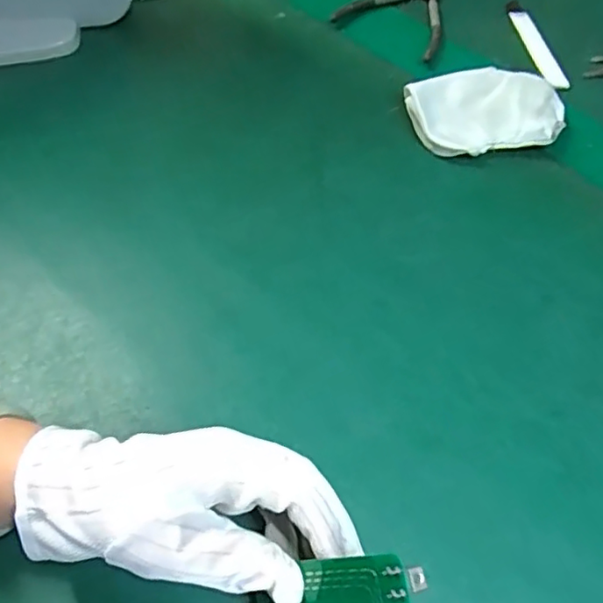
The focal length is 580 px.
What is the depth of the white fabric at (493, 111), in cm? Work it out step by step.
Edge pixels: (411, 122), (560, 99)
True size ≈ 13.1 cm
Size in pixels = √((560 − 411)² + (122 − 99)²) = 151 px
Distance from the camera = focal length × true size / size in pixels = 580 × 13.1 / 151 = 50.3 cm
